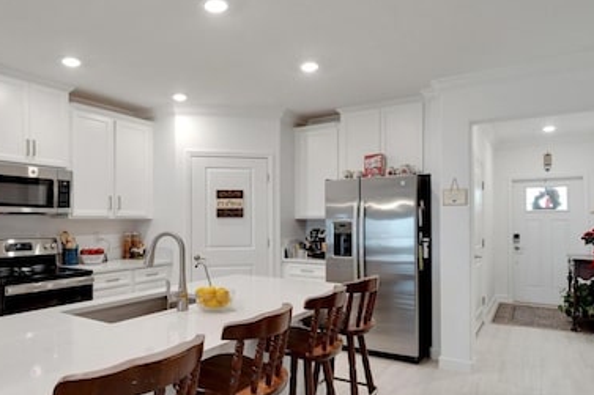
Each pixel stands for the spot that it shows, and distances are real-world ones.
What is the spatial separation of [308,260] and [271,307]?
2.57 m

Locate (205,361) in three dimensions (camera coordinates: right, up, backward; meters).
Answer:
(-0.39, -0.70, -1.77)

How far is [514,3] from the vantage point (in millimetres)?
2621

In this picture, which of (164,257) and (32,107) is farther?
(164,257)

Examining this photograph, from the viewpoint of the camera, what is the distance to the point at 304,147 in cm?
505

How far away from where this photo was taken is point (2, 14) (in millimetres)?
2458

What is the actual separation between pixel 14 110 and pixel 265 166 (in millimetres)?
2396

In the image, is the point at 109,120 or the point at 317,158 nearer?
the point at 109,120

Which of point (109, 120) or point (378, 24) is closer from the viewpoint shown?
point (378, 24)

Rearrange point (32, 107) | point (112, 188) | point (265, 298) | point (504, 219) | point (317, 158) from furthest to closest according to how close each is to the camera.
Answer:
1. point (504, 219)
2. point (317, 158)
3. point (112, 188)
4. point (32, 107)
5. point (265, 298)

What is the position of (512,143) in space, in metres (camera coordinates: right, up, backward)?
(3.20, 0.78, -6.95)

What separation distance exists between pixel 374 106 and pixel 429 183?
38.8 inches

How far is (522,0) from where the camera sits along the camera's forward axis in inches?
102

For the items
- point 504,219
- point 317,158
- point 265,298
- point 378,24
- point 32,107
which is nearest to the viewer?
point 265,298

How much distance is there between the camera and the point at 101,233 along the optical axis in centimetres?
430

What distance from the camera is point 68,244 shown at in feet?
12.6

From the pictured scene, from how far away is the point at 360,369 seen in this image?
386cm

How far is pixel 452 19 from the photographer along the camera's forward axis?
9.12 ft

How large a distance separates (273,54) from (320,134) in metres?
1.84

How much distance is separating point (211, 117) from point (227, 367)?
3.37 m

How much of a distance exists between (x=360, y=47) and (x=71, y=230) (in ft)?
10.1

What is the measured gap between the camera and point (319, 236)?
507 cm

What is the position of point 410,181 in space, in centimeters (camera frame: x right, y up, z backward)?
(100, 13, -406)
